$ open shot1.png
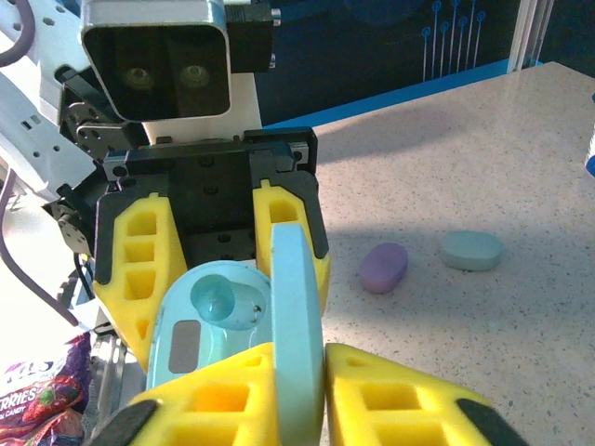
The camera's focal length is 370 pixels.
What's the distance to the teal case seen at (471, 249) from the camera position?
Close to 0.378 meters.
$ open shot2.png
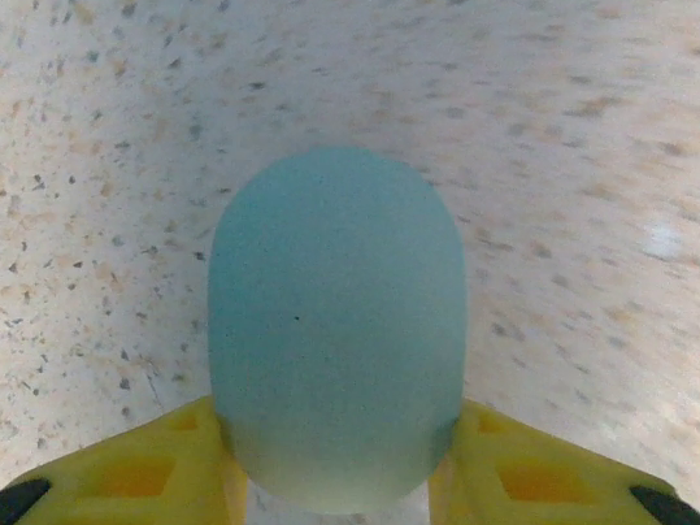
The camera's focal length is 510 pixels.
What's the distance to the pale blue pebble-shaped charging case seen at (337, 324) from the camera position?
I'd estimate 0.076 meters.
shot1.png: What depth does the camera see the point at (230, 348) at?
The depth is 0.108 meters.
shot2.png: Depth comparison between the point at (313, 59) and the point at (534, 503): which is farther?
The point at (313, 59) sits farther back.
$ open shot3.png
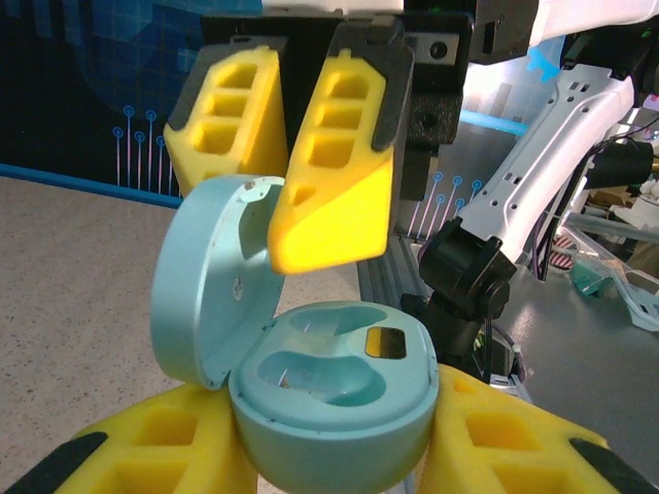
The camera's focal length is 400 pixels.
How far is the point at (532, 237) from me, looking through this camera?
Close to 0.723 meters.
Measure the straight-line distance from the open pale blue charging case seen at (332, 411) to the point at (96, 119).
approx 0.759 meters
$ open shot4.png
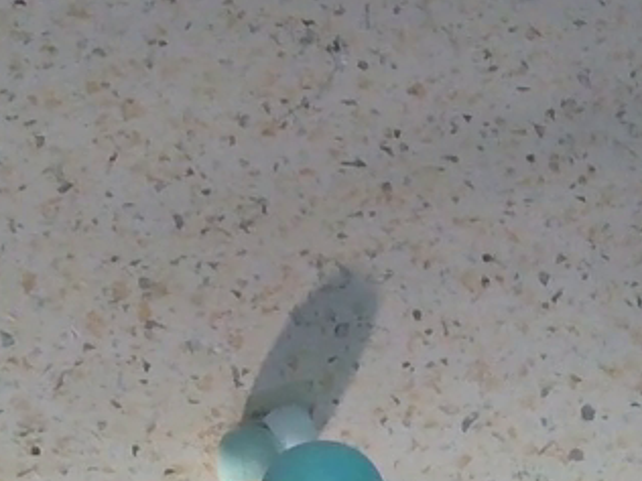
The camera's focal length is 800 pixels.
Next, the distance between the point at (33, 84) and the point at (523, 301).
Around 0.122 meters, point to point.
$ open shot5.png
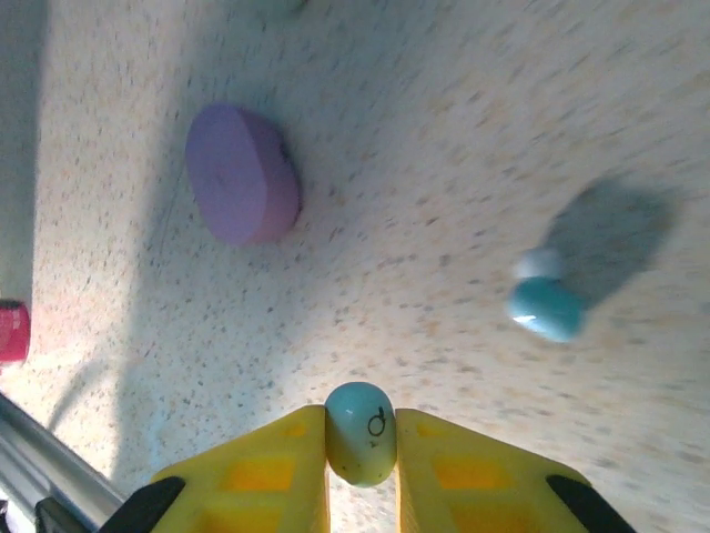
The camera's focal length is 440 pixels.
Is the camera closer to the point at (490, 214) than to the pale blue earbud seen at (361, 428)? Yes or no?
no
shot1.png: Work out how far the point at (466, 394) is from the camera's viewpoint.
Looks like 0.064 meters.
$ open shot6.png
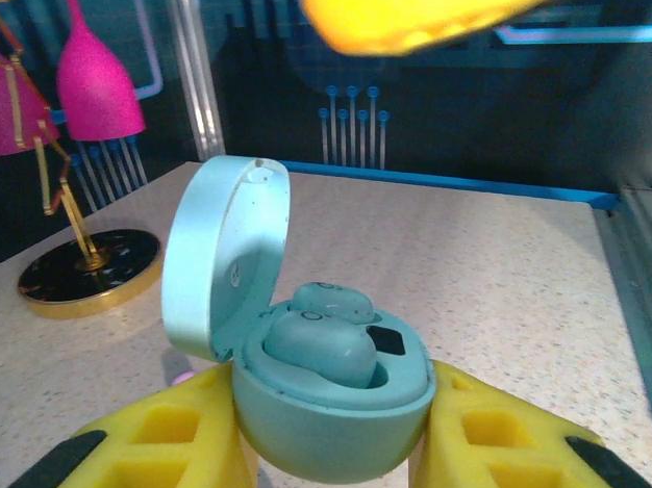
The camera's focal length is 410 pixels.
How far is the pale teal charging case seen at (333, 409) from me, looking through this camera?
About 0.061 meters.
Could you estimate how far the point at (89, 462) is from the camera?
Looks like 0.063 meters.
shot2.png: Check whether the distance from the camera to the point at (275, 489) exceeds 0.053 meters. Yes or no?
yes
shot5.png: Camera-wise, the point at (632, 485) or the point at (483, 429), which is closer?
Pretty sure it's the point at (632, 485).
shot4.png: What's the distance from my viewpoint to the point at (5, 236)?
I'd estimate 0.176 meters.
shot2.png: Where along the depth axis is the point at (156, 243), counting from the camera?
Approximately 0.116 meters.
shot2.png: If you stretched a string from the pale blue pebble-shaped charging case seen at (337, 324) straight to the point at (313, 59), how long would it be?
Around 0.065 meters, point to point.
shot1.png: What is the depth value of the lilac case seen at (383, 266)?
About 0.383 meters from the camera.
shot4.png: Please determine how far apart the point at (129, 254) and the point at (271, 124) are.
It comes to 0.043 meters.
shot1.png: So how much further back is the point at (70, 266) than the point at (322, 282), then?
Around 0.395 meters deeper.
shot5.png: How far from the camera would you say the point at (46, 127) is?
Estimated at 0.311 meters.
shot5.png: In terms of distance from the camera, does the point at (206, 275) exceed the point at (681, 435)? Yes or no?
yes
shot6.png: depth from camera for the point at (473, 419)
About 0.071 meters from the camera.
